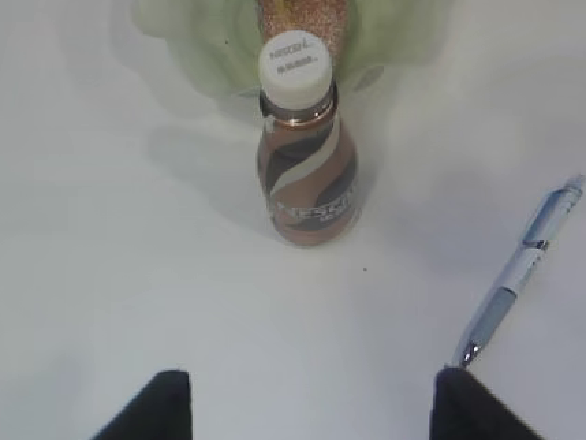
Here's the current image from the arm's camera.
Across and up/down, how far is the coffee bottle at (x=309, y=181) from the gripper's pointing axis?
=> 0.002 metres to the right, 0.024 metres down.
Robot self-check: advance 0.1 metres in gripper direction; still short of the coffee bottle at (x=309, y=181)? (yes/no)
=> Yes.
